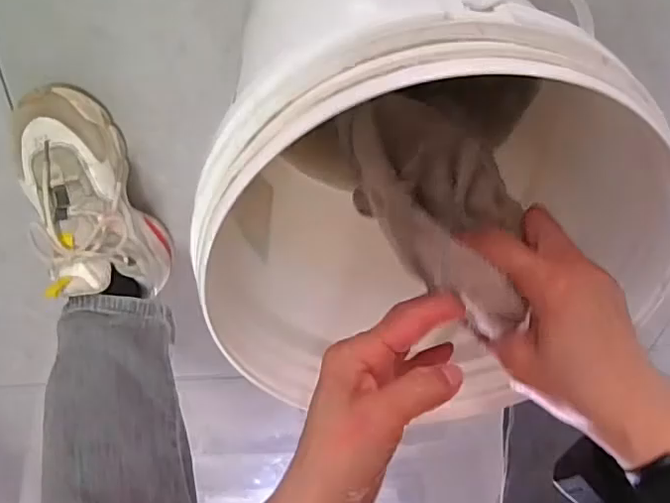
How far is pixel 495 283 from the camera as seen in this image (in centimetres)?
29.1

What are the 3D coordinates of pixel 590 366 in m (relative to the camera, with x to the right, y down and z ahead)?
(0.120, 0.050, 0.264)

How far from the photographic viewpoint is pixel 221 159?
0.258 m

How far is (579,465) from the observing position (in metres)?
0.301

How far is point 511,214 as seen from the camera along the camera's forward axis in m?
0.326

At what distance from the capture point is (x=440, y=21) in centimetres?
22.9

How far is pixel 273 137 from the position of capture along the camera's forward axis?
23.1 cm

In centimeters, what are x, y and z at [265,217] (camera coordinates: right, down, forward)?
(-4.8, -2.4, 42.1)

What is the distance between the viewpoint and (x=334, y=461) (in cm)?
26.0

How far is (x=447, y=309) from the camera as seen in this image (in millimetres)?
303

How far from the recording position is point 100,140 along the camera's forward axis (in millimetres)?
476
